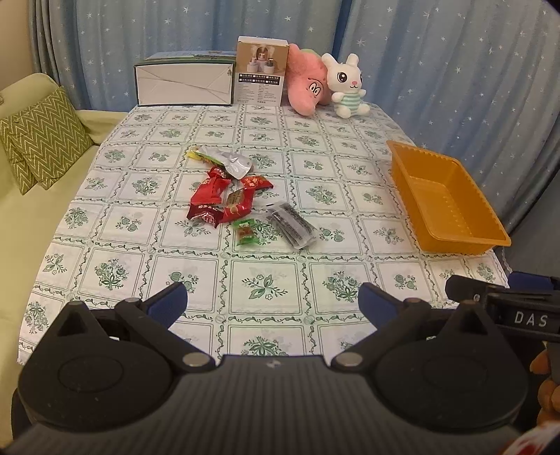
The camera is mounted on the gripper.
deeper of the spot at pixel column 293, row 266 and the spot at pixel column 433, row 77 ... spot at pixel column 433, row 77
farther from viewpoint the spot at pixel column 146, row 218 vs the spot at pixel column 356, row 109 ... spot at pixel column 356, row 109
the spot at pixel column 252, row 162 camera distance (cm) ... 49.6
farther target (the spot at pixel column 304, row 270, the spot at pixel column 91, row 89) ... spot at pixel column 91, row 89
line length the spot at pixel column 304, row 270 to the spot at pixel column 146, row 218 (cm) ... 24.8
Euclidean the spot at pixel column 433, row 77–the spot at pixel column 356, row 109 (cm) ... 45.6
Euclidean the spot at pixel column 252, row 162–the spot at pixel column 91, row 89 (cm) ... 121.4
